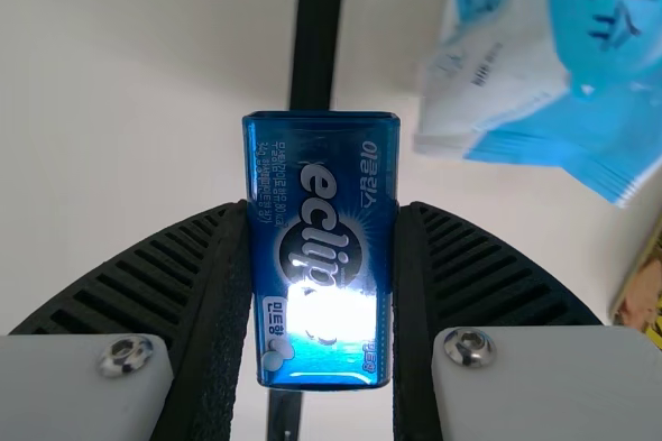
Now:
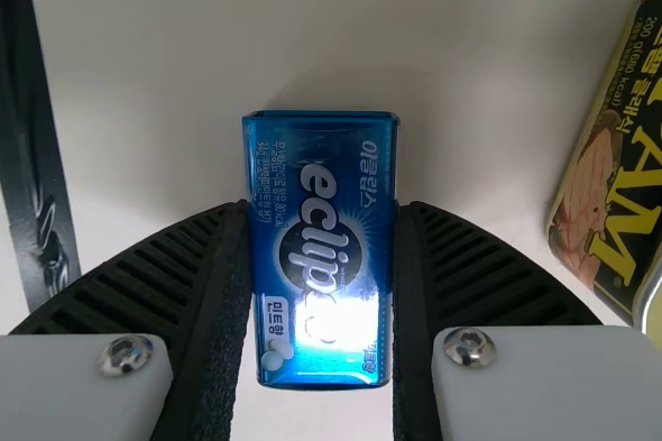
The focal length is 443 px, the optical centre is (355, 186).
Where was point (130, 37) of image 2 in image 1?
hidden
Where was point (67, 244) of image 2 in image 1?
hidden
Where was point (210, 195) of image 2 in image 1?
hidden
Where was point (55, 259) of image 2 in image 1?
hidden
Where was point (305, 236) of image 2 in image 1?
moved
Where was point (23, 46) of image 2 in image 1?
hidden
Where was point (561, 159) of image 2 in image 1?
[631, 269]
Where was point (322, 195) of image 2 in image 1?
moved
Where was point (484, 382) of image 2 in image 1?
on the gripper
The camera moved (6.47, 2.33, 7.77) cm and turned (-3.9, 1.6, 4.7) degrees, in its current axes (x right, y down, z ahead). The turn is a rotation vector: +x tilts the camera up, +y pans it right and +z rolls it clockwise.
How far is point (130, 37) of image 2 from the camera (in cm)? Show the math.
Match in image 1: hidden, so can't triangulate
Estimated depth ≈ 11.9 cm
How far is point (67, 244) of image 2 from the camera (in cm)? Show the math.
Match in image 1: hidden, so can't triangulate
Estimated depth ≈ 13.8 cm
